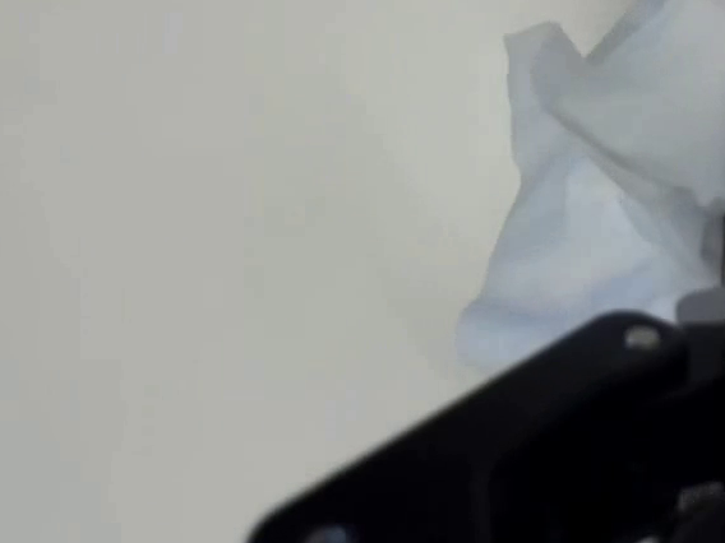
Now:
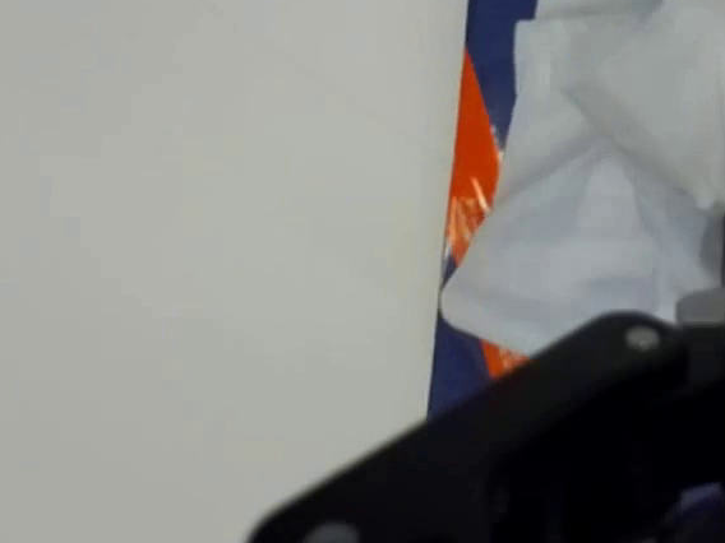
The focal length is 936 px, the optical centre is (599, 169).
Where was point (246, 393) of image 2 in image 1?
out of view
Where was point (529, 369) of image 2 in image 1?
on the gripper
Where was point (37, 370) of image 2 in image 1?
out of view
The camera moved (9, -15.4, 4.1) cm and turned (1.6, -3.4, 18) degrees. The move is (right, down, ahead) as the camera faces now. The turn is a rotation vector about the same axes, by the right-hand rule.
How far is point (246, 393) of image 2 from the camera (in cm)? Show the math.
Match in image 1: out of view, so can't triangulate
Estimated depth ≈ 36.2 cm
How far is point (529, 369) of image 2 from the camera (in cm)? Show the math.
Match in image 1: it moves with the camera, so can't triangulate
Estimated depth ≈ 11.3 cm
